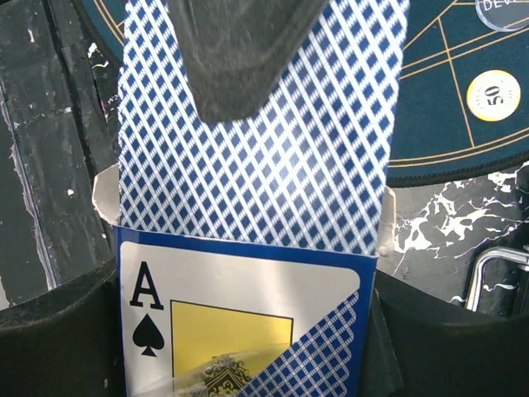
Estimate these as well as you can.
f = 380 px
- What width must the gripper clear to close on the yellow chip at (x=494, y=92)?
[A] 7 centimetres [B] 4 centimetres
- [B] 4 centimetres
- Say the depth of the yellow chip at (x=494, y=92).
[A] 30 centimetres [B] 64 centimetres
- [A] 30 centimetres
